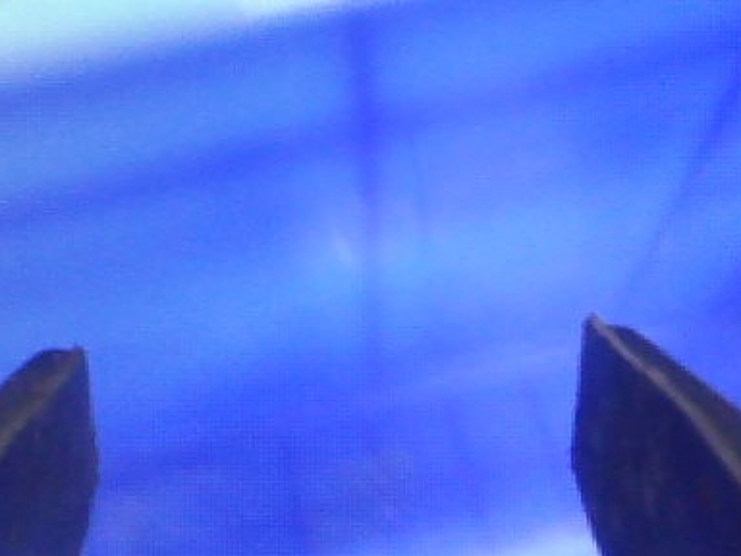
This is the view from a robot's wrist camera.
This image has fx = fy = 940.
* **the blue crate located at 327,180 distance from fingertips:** 4.9 centimeters.
